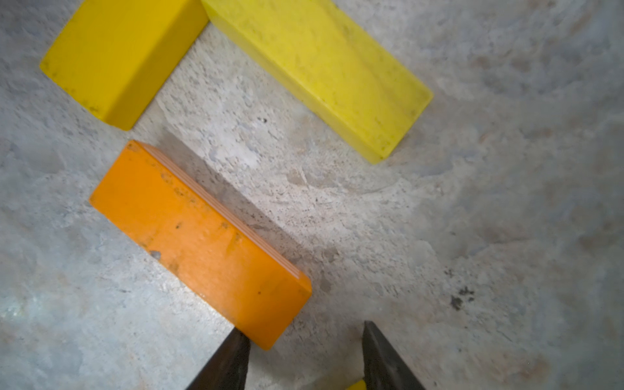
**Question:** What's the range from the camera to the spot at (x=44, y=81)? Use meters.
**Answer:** 0.097m

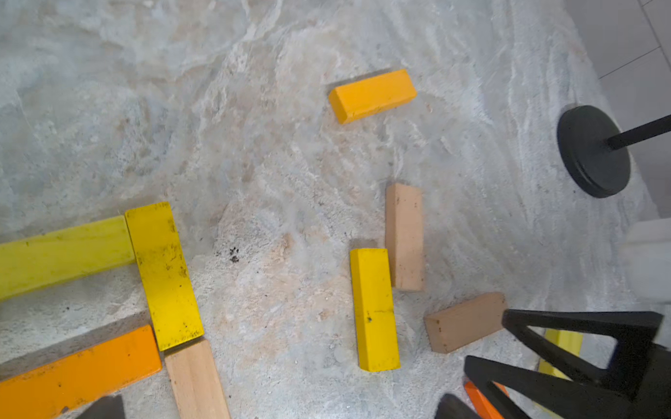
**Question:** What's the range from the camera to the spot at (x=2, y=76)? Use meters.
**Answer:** 0.184m

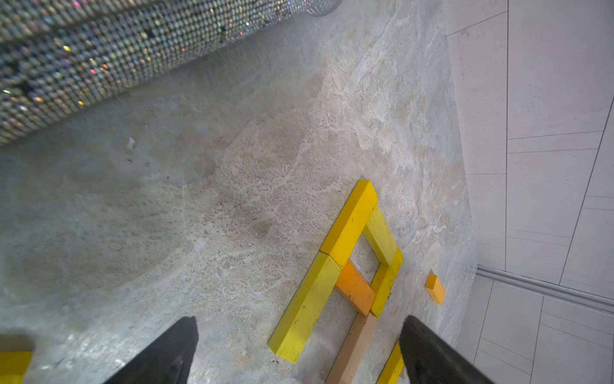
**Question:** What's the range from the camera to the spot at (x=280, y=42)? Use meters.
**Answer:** 0.155m

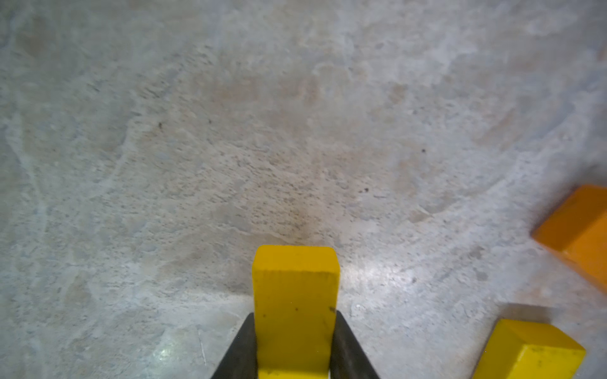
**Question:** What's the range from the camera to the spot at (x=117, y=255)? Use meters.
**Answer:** 0.101m

